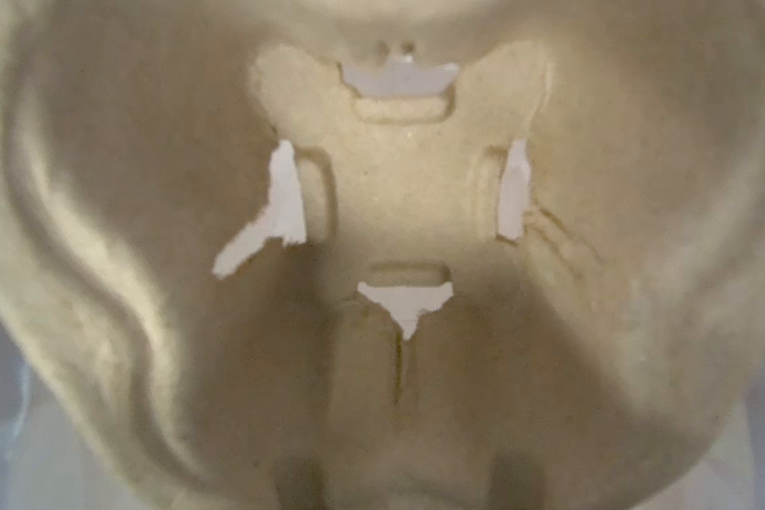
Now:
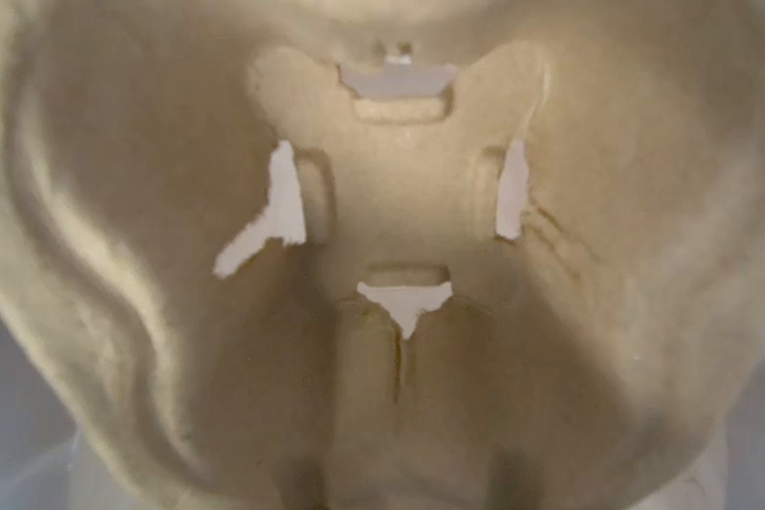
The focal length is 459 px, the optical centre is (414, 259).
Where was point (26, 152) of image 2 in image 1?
moved
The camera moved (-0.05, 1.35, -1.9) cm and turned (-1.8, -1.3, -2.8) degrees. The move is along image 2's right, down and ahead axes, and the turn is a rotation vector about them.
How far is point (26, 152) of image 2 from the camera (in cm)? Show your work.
Same point in image 1: it moved, so can't triangulate
Estimated depth: about 5.2 cm
